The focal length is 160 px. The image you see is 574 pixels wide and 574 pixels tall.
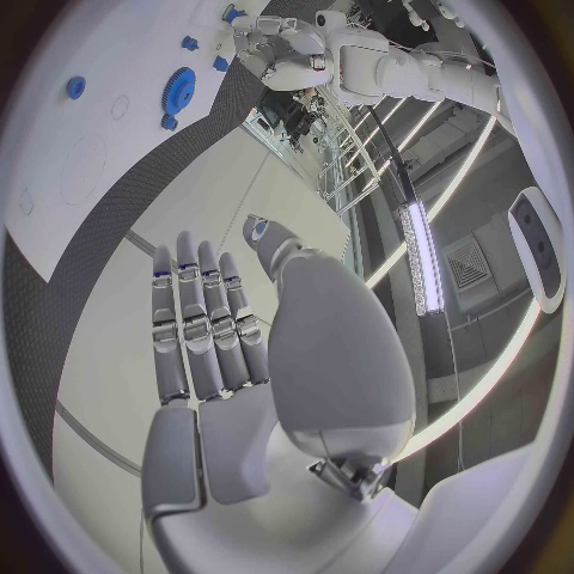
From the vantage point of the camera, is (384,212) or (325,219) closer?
(325,219)

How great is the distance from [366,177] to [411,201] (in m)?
3.679

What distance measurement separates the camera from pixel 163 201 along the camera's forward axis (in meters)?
1.016

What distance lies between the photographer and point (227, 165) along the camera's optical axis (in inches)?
46.05

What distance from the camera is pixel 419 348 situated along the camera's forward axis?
64.25 inches

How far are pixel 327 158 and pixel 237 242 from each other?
3.769 metres

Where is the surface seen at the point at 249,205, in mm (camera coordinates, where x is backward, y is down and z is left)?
(-1309, -565, 279)

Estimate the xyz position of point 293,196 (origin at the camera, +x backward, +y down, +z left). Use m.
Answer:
(-1.406, -0.669, -0.108)

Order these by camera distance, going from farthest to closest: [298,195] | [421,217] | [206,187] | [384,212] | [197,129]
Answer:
[384,212], [298,195], [206,187], [421,217], [197,129]

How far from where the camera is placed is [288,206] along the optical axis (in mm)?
1411

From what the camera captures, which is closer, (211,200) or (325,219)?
(211,200)

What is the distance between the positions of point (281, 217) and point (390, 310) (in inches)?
75.70

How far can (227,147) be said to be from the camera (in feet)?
3.708

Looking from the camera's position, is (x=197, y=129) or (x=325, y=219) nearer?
(x=197, y=129)

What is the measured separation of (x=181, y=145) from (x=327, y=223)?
147.7 centimetres

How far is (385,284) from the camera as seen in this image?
2291 mm

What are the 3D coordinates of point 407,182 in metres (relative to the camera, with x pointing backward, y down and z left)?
(-0.535, -0.374, -0.556)

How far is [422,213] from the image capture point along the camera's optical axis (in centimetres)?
48.9

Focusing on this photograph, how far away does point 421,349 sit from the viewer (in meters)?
1.598

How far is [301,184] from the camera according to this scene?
1.389 meters

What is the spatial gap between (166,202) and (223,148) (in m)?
0.580

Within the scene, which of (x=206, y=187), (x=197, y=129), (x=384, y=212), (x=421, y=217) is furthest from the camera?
(x=384, y=212)

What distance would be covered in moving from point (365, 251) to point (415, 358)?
164.7 cm
